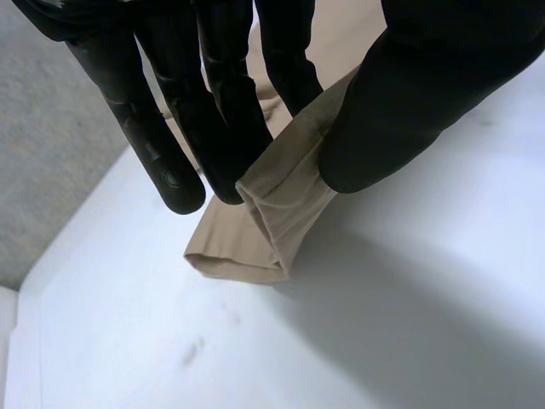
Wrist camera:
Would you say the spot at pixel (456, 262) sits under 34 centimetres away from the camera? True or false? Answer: True
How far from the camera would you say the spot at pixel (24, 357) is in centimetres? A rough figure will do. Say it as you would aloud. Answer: Forty-nine centimetres
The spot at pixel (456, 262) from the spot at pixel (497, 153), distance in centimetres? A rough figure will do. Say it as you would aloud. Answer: Eight centimetres
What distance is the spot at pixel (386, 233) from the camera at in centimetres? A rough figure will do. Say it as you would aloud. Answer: Twenty-two centimetres
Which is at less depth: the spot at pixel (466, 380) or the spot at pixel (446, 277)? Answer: The spot at pixel (466, 380)
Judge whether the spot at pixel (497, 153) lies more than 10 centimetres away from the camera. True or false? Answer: True
